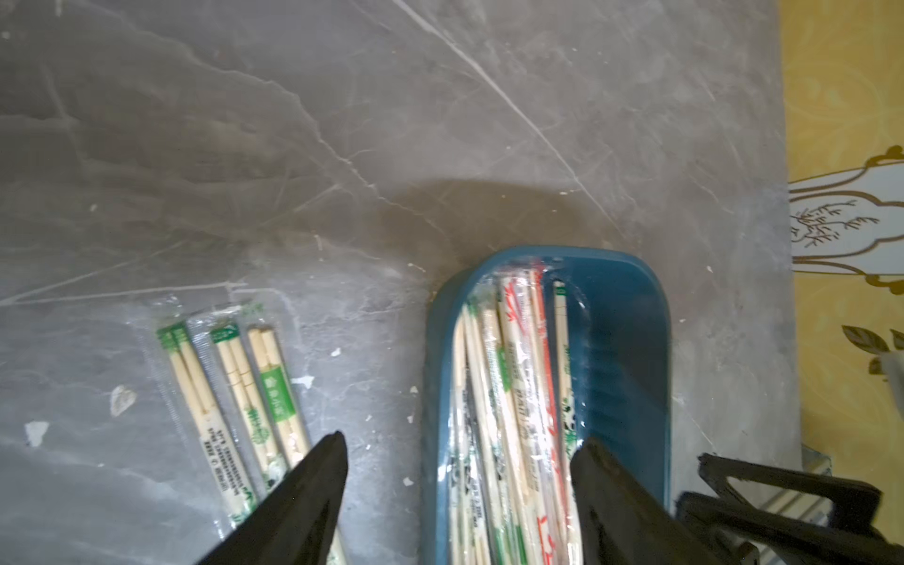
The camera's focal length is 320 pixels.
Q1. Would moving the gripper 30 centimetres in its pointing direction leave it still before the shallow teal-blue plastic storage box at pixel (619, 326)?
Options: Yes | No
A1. No

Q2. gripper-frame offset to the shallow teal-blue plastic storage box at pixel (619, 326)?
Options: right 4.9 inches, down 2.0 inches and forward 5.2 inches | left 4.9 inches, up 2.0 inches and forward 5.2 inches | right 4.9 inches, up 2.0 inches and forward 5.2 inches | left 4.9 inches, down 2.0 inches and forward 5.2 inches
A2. right 4.9 inches, down 2.0 inches and forward 5.2 inches

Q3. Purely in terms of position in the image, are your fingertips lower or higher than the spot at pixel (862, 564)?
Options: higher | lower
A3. higher

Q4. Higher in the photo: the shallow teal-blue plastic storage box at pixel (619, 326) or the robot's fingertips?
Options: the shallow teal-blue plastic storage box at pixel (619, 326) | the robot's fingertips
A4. the shallow teal-blue plastic storage box at pixel (619, 326)

